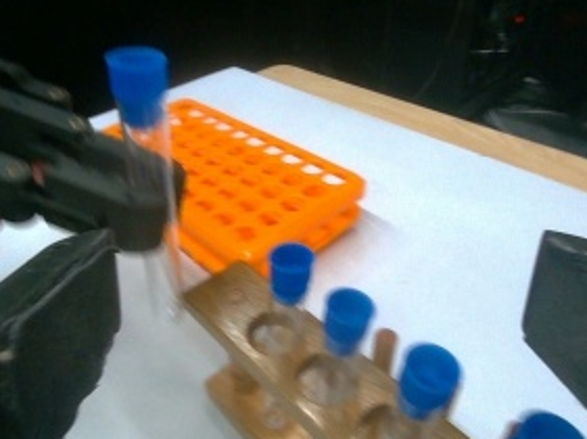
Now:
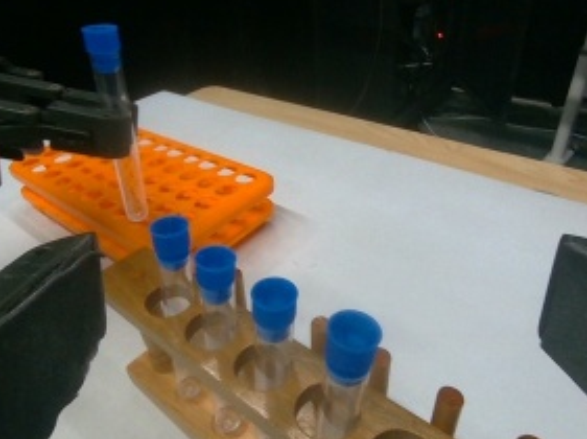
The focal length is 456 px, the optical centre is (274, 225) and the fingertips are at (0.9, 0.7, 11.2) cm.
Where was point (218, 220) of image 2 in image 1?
[306, 225]
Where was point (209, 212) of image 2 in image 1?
[297, 215]
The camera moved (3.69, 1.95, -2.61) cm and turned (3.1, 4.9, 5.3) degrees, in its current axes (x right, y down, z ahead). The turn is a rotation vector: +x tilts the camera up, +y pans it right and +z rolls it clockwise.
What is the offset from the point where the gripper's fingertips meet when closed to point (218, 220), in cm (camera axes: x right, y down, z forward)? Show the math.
Same point in image 1: (306, 225)
Lens distortion: small
Corrected for the turn = (306, 225) rotated by (-3.1, -4.9, -5.3) degrees = (268, 248)
Parallax in x = 268 - 218 = 50 px
Pixels from centre = 268 - 274 = -6 px
Depth = (focal length * move right - pixels from centre * move ahead) / parallax = (456 * 3.69 - (-6) * (-2.61)) / 50 = (1682.64 - 15.66) / 50 = 1666.98 / 50 = 33.3 cm
Right of the camera = (x - centre x) * depth / focal length = (218 - 274) * 33.3 / 456 = -4.1 cm
Down from the camera = (y - centre y) * depth / focal length = (220 - 225) * 33.3 / 456 = -0.4 cm
From the fingertips = (right, down, depth) - fingertips = (-4.1, -0.4, 33.3) - (0.9, 0.7, 11.2) = (-5.0, -1.1, 22.1) cm
If I closed now, would that point be between the fingertips? no
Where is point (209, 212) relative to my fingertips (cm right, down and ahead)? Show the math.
Same point in image 1: (297, 215)
Lens distortion: small
Corrected for the turn = (297, 215) rotated by (-3.1, -4.9, -5.3) degrees = (258, 239)
Parallax in x = 258 - 209 = 49 px
Pixels from centre = 258 - 274 = -16 px
Depth = (focal length * move right - pixels from centre * move ahead) / parallax = (456 * 3.69 - (-16) * (-2.61)) / 49 = (1682.64 - 41.76) / 49 = 1640.88 / 49 = 33.5 cm
Right of the camera = (x - centre x) * depth / focal length = (209 - 274) * 33.5 / 456 = -4.8 cm
Down from the camera = (y - centre y) * depth / focal length = (212 - 225) * 33.5 / 456 = -1.0 cm
From the fingertips = (right, down, depth) - fingertips = (-4.8, -1.0, 33.5) - (0.9, 0.7, 11.2) = (-5.7, -1.7, 22.3) cm
If I closed now, would that point be between the fingertips? no
